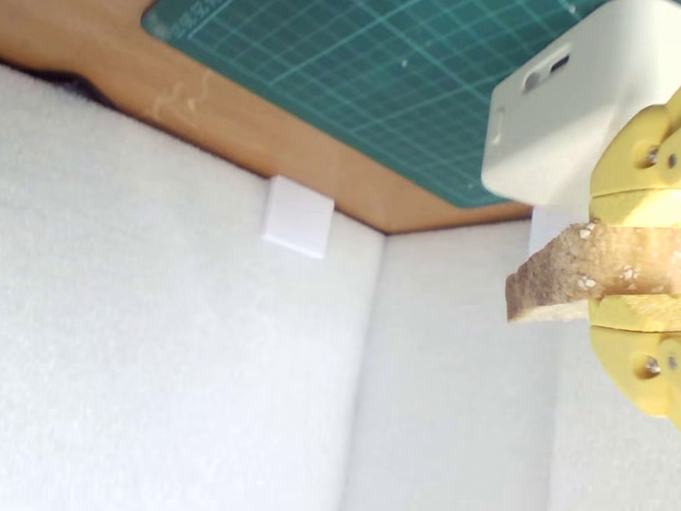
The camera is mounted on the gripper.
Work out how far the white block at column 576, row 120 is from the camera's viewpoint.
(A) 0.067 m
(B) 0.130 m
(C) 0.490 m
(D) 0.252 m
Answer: (D) 0.252 m
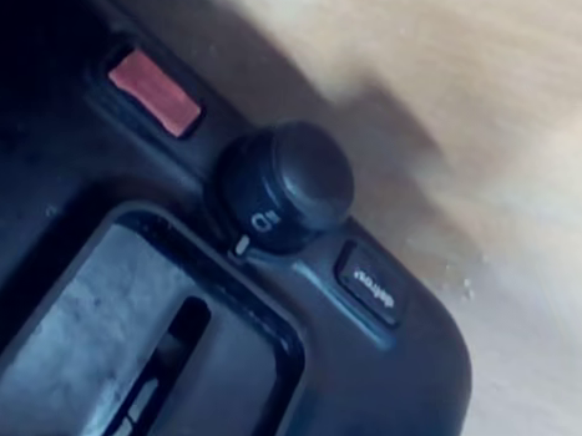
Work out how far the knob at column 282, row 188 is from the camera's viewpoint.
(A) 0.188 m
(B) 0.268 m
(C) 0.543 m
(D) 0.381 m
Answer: (B) 0.268 m
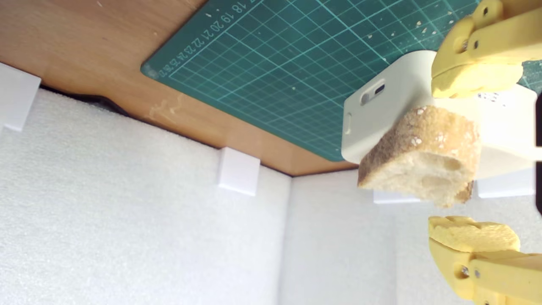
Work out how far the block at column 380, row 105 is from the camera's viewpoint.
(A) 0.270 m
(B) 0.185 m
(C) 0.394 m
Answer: (A) 0.270 m
